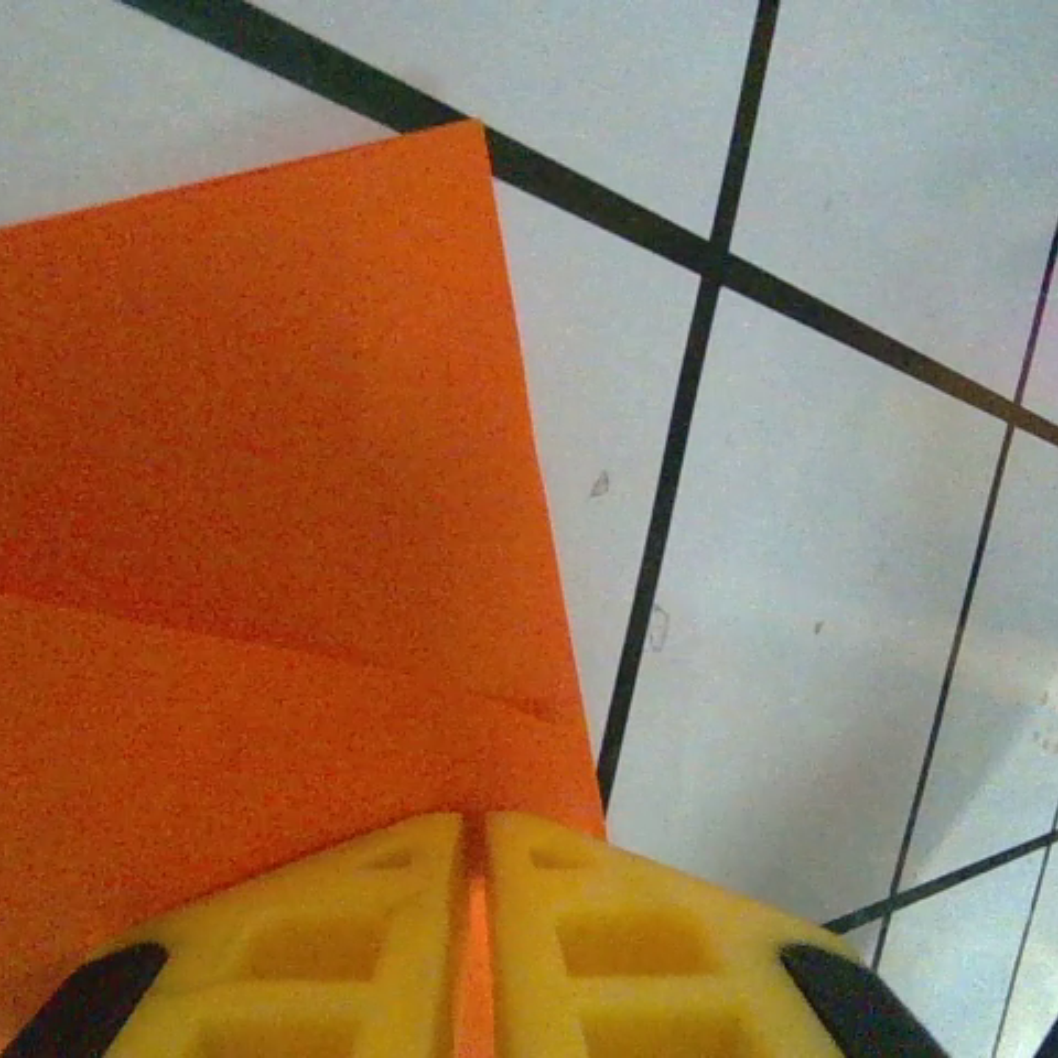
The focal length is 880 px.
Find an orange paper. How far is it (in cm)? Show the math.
Location: (157, 560)
Edges: (38, 223), (193, 895)
Apparent span = sqrt((193 - 38)^2 + (895 - 223)^2) = 690 px
Real span ≈ 5.2 cm
Depth = focal length * real span / apparent span = 880 * 5.2 / 690 = 6.6 cm
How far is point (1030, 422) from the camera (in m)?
0.171
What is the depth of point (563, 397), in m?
0.091
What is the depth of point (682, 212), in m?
0.097
